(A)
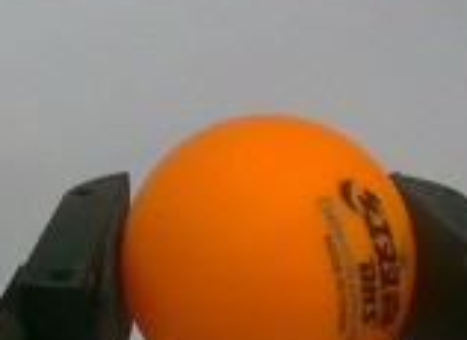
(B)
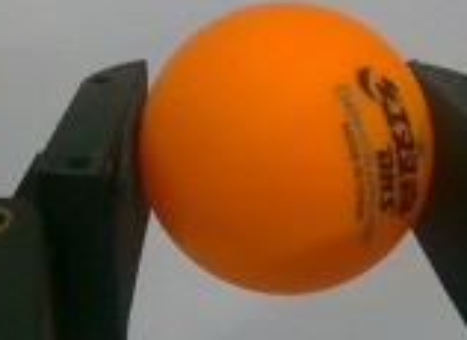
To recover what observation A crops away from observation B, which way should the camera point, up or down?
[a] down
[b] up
[a]
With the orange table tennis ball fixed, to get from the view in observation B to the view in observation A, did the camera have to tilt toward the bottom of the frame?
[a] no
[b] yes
[a]
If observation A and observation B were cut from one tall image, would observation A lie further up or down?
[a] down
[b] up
[b]
